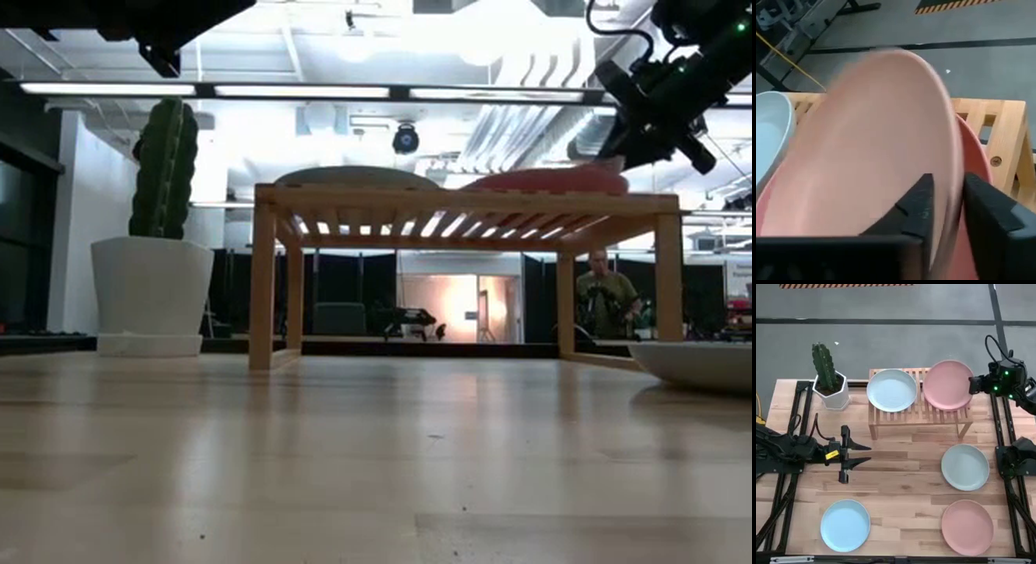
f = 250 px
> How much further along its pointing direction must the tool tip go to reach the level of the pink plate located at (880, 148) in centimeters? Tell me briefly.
The pink plate located at (880, 148) is 6.7cm ahead.
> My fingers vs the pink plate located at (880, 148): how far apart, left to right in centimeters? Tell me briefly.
4.1cm left to line up with the pink plate located at (880, 148).
